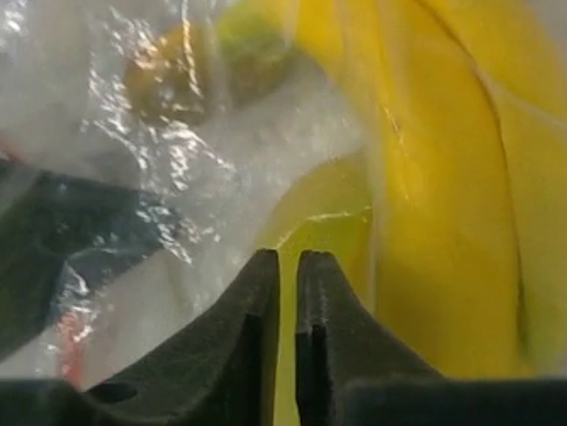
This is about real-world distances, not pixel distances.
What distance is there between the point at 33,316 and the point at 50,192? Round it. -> About 4 centimetres.
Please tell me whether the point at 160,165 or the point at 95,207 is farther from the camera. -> The point at 160,165.
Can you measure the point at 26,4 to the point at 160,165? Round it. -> About 11 centimetres.
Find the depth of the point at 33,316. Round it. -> About 22 centimetres.
